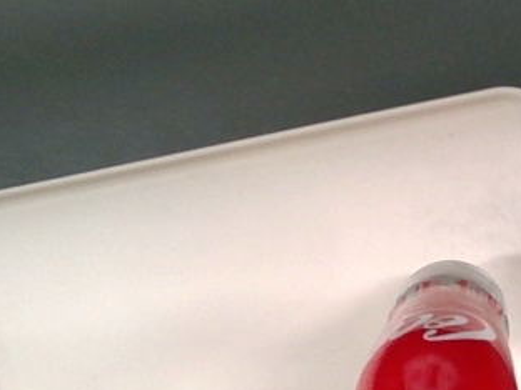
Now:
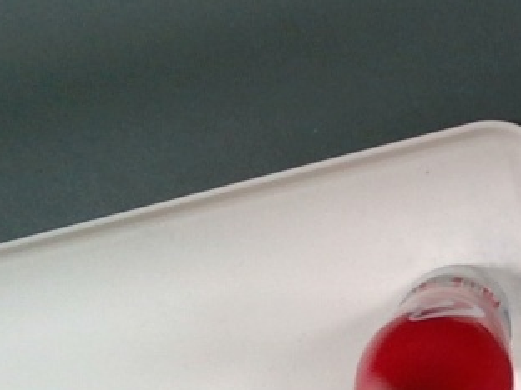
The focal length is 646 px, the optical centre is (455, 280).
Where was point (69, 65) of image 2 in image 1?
[123, 19]
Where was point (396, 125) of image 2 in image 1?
[421, 89]
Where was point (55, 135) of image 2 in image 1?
[107, 83]
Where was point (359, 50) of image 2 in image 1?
[391, 19]
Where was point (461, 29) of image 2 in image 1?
[485, 4]
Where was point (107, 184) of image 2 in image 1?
[153, 129]
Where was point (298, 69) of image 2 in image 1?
[334, 33]
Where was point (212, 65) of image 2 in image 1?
[256, 25]
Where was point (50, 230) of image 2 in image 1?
[98, 170]
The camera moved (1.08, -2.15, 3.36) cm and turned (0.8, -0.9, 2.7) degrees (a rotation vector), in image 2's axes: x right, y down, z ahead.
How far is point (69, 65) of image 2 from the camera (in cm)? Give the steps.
Same point in image 1: (123, 19)
Lens distortion: too large to triangulate
Depth ~ 31.0 cm
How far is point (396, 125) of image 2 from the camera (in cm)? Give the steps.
Same point in image 1: (421, 89)
Lens distortion: small
Corrected for the turn = (421, 89) rotated by (-0.8, 0.9, -2.7) degrees = (423, 100)
Parallax in x = 423 - 396 = 27 px
Pixels from centre = 423 - 455 = -32 px
Depth = (focal length * move right - pixels from centre * move ahead) / parallax = (646 * 1.08 - (-32) * 3.36) / 27 = (697.68 - (-107.52)) / 27 = 805.2 / 27 = 29.8 cm
